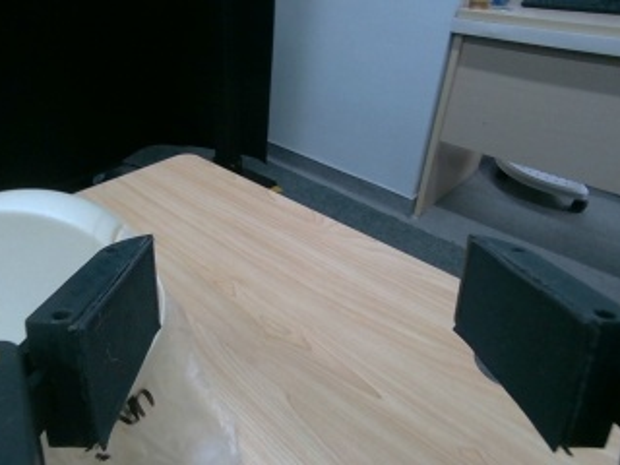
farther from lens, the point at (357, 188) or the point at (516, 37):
the point at (357, 188)
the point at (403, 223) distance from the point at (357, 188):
27 cm
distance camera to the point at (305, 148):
191 cm
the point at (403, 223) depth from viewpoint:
168 cm
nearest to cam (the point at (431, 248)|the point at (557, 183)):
the point at (431, 248)
